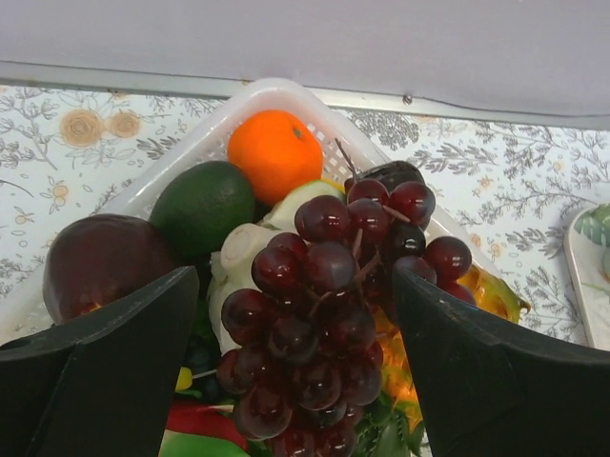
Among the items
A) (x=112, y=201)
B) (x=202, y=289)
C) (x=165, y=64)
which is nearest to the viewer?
(x=112, y=201)

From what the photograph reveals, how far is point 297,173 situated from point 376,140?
0.174m

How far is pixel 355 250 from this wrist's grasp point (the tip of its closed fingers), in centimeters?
3.4

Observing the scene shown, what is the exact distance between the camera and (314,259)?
0.512 ft

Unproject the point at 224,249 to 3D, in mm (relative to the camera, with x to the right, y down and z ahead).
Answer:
(-45, 11, 229)

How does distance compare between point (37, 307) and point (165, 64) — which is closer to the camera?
point (37, 307)

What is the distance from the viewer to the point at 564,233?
411 mm

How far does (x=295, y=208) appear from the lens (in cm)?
23.1

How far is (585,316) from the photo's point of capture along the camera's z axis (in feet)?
1.272

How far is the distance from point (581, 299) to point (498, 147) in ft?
0.606

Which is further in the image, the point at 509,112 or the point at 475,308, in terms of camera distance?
the point at 509,112

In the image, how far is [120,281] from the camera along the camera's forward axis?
0.615 ft

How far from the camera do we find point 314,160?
27.5 cm

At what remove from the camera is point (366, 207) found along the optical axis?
0.564 feet

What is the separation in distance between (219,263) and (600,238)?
42.6cm

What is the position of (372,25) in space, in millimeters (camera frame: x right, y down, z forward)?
(66, -183, 327)

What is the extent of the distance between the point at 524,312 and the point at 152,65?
468 mm

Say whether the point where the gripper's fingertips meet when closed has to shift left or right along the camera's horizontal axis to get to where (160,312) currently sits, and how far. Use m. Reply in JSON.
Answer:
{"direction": "left", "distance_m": 0.040}

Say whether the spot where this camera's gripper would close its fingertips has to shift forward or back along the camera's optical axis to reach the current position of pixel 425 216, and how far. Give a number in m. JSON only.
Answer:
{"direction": "forward", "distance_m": 0.027}

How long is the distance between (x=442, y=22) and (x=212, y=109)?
0.231m

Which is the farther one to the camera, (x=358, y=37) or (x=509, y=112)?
(x=509, y=112)

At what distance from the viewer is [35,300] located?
0.791 ft

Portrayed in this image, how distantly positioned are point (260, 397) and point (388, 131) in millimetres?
336

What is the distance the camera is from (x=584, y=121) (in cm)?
45.4

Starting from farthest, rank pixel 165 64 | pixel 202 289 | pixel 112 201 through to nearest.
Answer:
1. pixel 165 64
2. pixel 202 289
3. pixel 112 201

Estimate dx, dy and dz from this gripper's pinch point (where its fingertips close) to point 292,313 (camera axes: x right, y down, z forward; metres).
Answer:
(-0.001, 0.016, 0.006)

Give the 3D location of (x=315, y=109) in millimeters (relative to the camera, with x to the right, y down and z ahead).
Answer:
(13, -94, 287)
